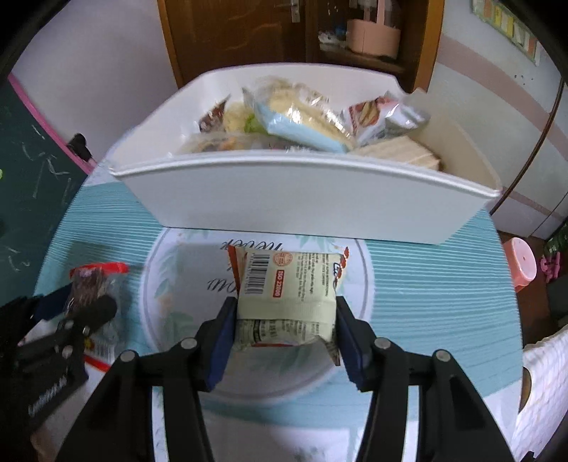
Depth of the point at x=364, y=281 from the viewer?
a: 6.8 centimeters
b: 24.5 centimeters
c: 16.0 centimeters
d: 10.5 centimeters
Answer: c
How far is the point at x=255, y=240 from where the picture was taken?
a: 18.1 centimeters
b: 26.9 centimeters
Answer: a
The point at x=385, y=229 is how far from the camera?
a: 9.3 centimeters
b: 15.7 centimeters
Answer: b
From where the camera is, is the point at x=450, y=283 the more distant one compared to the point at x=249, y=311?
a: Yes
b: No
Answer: a
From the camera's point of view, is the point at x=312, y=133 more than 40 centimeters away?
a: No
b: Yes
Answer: a
